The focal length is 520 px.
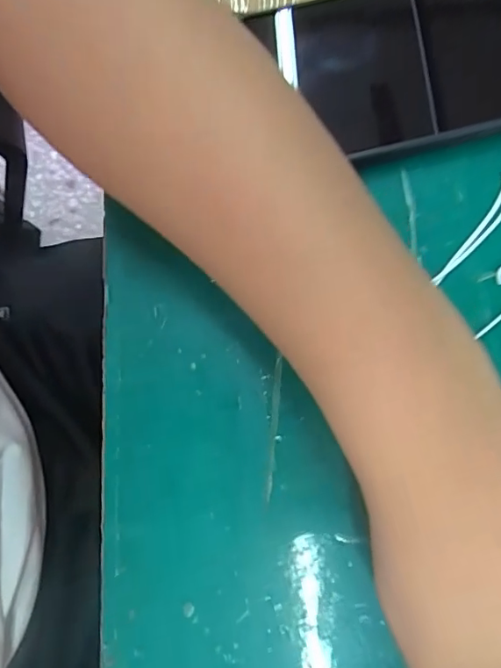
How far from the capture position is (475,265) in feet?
0.64

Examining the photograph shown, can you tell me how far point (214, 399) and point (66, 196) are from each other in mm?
976

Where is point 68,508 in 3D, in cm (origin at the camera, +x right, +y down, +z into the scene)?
(-12.1, 11.6, 36.9)

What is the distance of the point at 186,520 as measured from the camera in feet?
0.60

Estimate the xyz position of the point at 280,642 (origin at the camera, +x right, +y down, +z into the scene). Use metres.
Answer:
(0.010, 0.100, 0.177)

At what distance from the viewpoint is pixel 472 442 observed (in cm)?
12.8

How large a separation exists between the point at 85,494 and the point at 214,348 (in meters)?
0.23

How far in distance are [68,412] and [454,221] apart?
0.29 m

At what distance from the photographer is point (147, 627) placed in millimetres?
180

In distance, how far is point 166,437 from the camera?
0.625 ft

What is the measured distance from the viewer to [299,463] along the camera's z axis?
185 millimetres

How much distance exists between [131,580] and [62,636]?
0.717 feet

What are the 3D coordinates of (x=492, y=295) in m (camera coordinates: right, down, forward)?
(0.094, -0.015, 0.193)

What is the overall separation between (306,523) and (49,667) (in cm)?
26.4

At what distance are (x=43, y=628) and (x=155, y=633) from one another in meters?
0.22

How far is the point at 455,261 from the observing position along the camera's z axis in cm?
19.6

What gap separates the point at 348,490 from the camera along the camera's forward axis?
0.18 m

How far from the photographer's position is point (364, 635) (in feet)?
0.58
